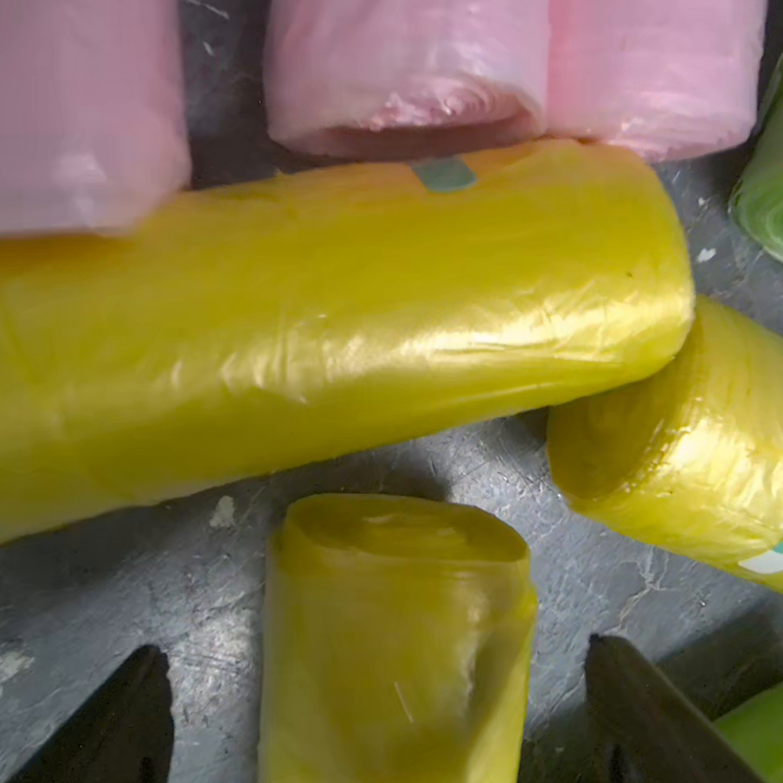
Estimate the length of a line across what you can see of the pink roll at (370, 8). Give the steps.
Actual size ≈ 4.7 cm
Edge pixels: (272, 8), (548, 8)
Size in the image = 548 − 272 = 276 px
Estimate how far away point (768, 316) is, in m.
0.167
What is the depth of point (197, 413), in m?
0.083
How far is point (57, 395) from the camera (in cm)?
7.7
